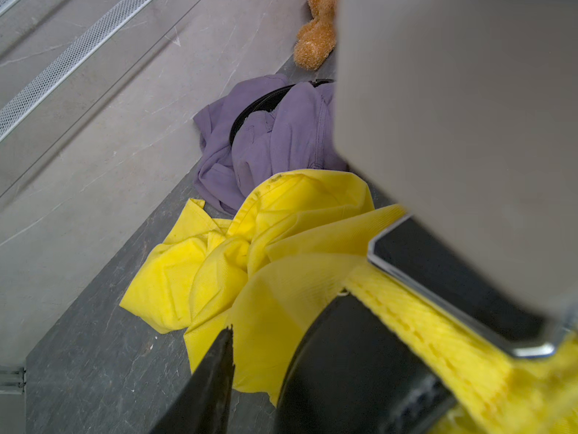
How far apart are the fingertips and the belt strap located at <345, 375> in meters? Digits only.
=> 0.05
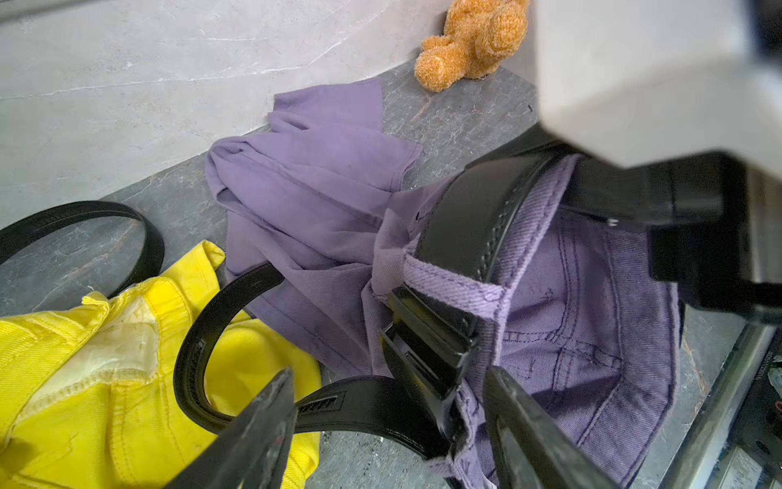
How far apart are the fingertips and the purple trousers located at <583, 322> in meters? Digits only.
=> 0.15
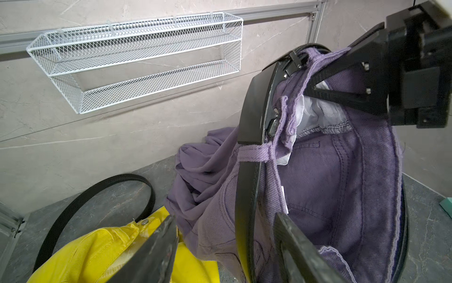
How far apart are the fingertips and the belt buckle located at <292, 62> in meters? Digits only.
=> 0.12
